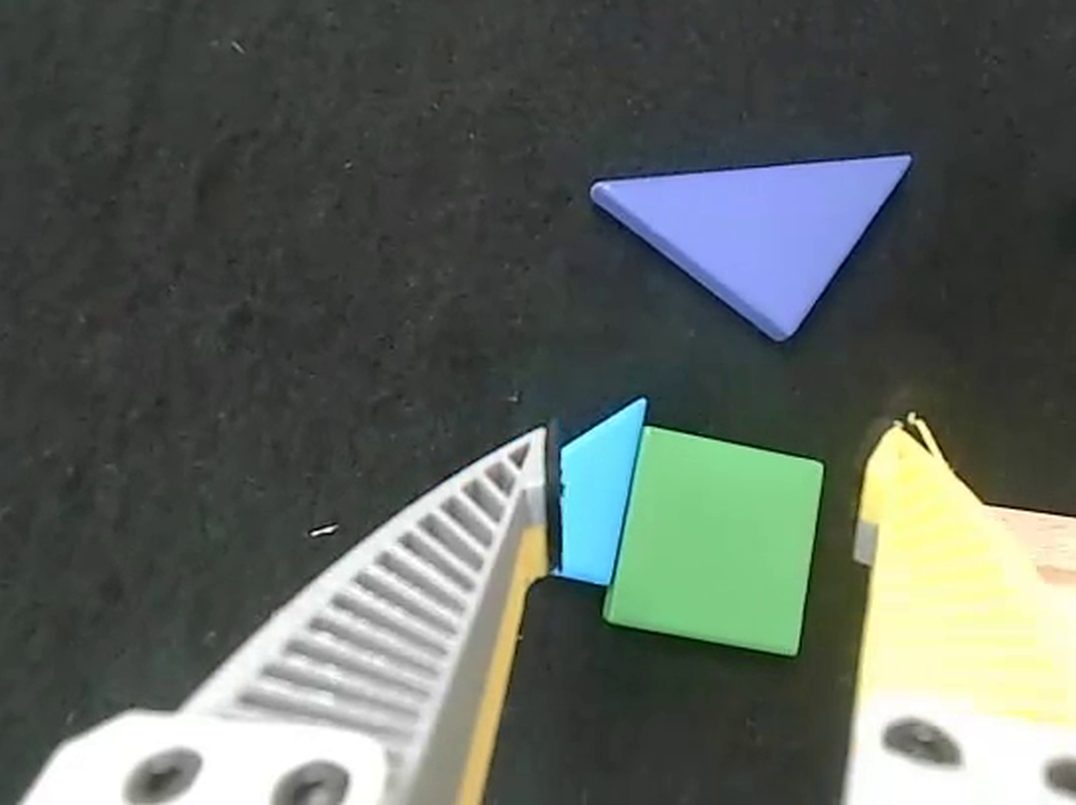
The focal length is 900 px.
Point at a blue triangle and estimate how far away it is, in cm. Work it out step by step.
Location: (765, 237)
Endpoints: (750, 168), (764, 333)
Span in pixels = √((764 - 750)² + (333 - 168)²) = 166 px
True span ≈ 3.2 cm
Depth = focal length · true span / span in pixels = 900 · 3.2 / 166 = 17.3 cm
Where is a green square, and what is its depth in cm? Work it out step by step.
Location: (719, 517)
Endpoints: (699, 638), (737, 447)
Span in pixels = √((737 - 699)² + (638 - 447)²) = 195 px
True span ≈ 3.4 cm
Depth = focal length · true span / span in pixels = 900 · 3.4 / 195 = 15.7 cm
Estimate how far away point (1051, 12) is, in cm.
19.8
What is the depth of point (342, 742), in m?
0.074
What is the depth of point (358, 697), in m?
0.083
